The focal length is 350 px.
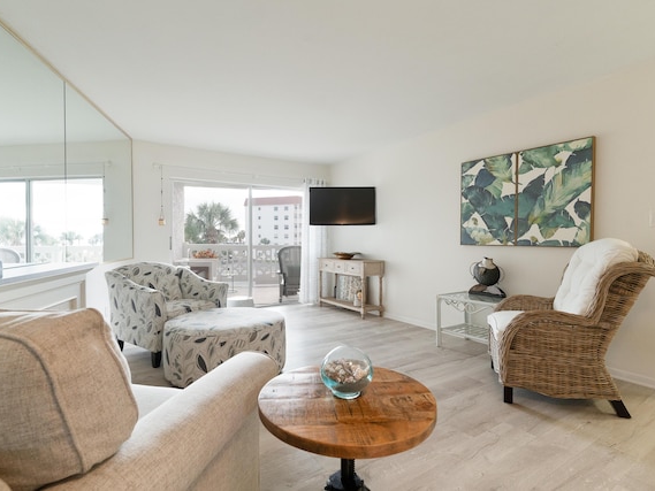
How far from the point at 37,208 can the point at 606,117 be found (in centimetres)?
412

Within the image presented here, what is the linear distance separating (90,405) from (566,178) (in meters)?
3.36

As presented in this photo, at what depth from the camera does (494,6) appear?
1868mm

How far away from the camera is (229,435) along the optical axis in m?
0.91

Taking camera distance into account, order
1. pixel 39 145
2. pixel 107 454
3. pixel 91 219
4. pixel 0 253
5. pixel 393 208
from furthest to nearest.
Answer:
pixel 393 208
pixel 91 219
pixel 39 145
pixel 0 253
pixel 107 454

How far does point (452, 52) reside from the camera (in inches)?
90.8

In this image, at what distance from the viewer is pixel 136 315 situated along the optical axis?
2800 mm

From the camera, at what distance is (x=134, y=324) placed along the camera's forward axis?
9.30 feet

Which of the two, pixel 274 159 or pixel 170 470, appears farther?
pixel 274 159

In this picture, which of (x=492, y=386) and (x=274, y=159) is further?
(x=274, y=159)

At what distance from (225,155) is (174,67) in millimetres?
2435

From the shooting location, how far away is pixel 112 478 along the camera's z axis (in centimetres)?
56

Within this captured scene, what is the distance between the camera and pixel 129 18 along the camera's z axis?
6.22 ft

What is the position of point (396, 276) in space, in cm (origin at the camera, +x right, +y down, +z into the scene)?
(87, 40, 451)

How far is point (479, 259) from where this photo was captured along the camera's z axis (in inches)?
140

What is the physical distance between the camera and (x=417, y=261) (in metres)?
4.22

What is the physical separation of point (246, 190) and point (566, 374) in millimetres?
4302

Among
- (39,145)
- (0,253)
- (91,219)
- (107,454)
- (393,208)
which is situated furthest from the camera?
(393,208)

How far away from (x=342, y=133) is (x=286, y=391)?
131 inches

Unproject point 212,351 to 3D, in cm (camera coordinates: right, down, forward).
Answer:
(-78, 71, 234)

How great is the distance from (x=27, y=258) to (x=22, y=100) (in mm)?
1028

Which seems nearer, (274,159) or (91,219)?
(91,219)

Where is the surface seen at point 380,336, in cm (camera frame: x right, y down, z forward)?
(55, 96, 373)
